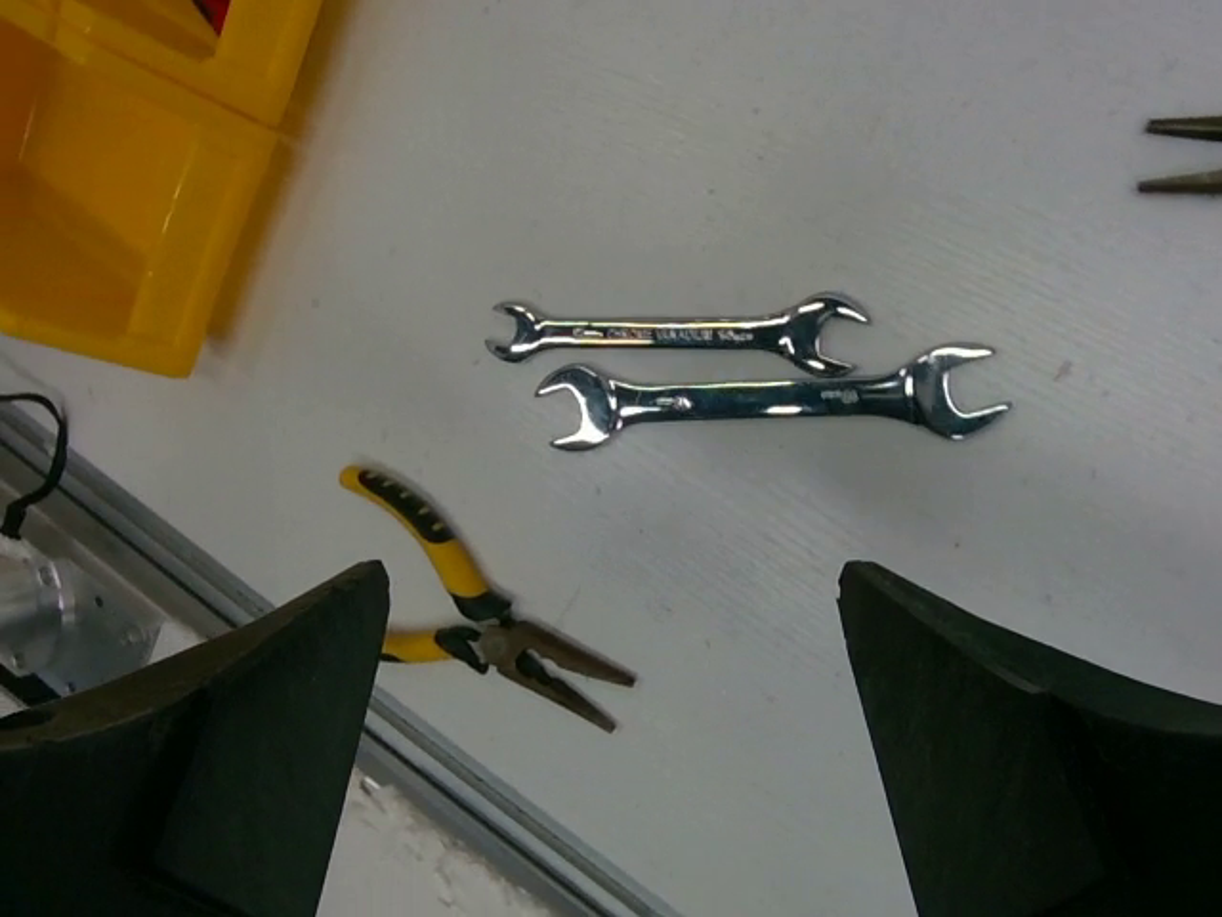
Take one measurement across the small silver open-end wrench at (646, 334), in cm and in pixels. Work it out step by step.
Real size ≈ 12.1 cm
Edges: (514, 334), (820, 334)
Apparent size = 820 - 514 = 306 px
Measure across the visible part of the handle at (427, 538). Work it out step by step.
Real size ≈ 9.5 cm
Edges: (360, 466), (503, 620)
Apparent size = sqrt((503 - 360)^2 + (620 - 466)^2) = 210 px
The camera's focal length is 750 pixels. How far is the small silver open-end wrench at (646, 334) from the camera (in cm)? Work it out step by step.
Distance from the camera = focal length * real size / apparent size = 750 * 12.1 / 306 = 29.7 cm
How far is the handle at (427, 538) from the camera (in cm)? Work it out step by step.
Distance from the camera = focal length * real size / apparent size = 750 * 9.5 / 210 = 33.9 cm
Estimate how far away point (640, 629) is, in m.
0.306
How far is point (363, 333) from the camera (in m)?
0.332
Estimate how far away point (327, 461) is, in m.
0.347
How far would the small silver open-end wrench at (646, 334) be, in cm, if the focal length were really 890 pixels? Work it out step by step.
Distance from the camera = focal length * real size / apparent size = 890 * 12.1 / 306 = 35.2 cm
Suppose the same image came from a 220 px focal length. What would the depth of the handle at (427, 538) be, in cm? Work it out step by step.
Distance from the camera = focal length * real size / apparent size = 220 * 9.5 / 210 = 10.0 cm
